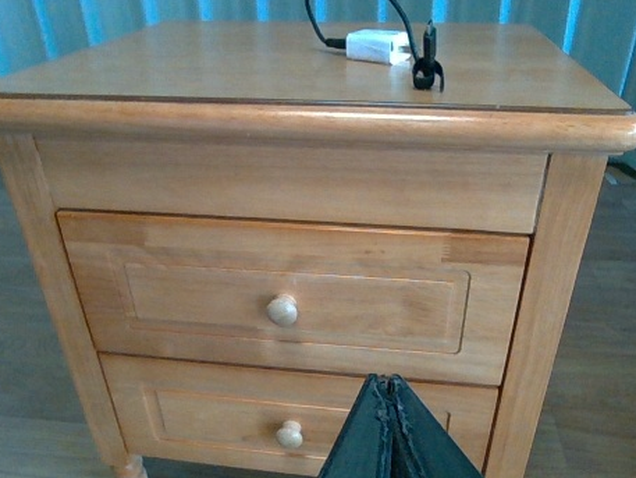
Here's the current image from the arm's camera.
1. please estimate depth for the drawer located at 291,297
46 cm
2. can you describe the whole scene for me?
a light wooden cabinet with drawers and round knobs stands on a grey wood-look floor, with a blue ridged surface behind it. on top there's a small white object with a black cable and a small black clip-like piece near the front edge. a dark pointed shape, probably part of the gripper, pokes up from the bottom of the view.
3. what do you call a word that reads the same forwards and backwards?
a palindrome
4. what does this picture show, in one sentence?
it shows a light wooden cabinet with drawers, with a white object and some black cable sitting on top.
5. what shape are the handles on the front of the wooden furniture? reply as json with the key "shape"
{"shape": "round"}
